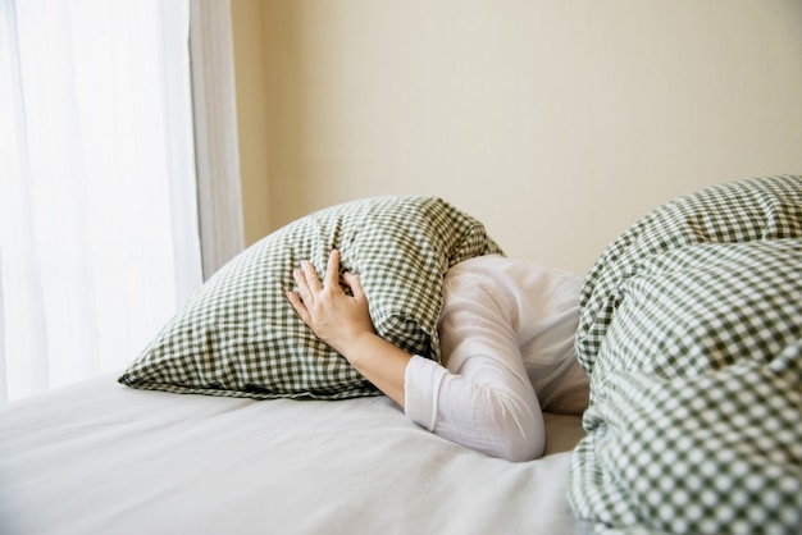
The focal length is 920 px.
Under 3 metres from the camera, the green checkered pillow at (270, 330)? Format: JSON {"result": true}
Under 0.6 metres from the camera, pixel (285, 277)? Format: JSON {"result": false}
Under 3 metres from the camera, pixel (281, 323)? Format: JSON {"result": true}
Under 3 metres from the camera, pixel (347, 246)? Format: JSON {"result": true}
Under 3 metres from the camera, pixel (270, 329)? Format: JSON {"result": true}
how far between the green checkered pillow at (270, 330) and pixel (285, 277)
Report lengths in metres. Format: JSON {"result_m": 0.109}
